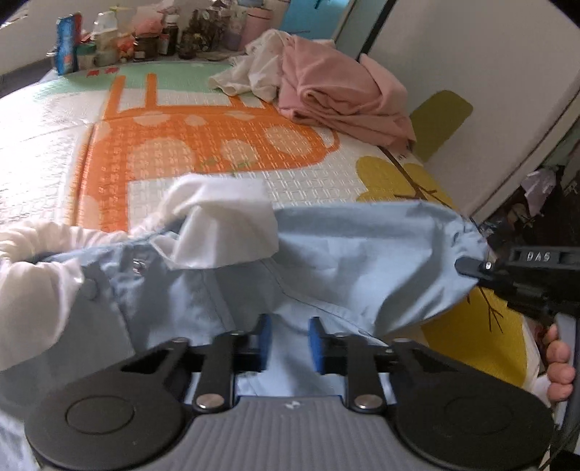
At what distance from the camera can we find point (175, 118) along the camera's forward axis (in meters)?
0.323

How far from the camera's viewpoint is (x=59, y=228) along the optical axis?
16.0 centimetres

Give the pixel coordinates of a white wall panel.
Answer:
(471, 90)

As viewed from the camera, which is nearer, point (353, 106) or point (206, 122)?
point (206, 122)

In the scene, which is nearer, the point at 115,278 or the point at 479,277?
the point at 115,278

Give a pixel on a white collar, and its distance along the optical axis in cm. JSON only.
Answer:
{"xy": [224, 224], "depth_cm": 17.4}

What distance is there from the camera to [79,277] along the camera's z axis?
0.421ft

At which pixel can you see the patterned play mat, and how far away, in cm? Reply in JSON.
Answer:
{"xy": [203, 144], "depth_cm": 30.4}

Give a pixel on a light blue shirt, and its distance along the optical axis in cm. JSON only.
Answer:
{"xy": [337, 264], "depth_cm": 22.8}

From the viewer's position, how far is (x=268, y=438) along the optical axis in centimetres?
4.5

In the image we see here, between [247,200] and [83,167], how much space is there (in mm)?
216

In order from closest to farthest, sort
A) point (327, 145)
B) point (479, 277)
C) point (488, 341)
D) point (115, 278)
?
1. point (115, 278)
2. point (479, 277)
3. point (488, 341)
4. point (327, 145)

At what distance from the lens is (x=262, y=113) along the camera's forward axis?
410 millimetres

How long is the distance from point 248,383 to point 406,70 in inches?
70.39

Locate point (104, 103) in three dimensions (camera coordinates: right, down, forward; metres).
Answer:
(-0.302, -0.243, 0.309)

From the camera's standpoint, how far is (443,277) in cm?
23.7

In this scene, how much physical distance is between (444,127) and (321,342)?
1.433m

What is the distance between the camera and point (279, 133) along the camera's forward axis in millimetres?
372

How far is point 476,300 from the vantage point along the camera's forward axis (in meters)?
0.315

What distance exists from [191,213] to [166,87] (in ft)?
1.257

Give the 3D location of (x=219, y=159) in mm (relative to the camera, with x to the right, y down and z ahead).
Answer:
(-84, -111, 297)
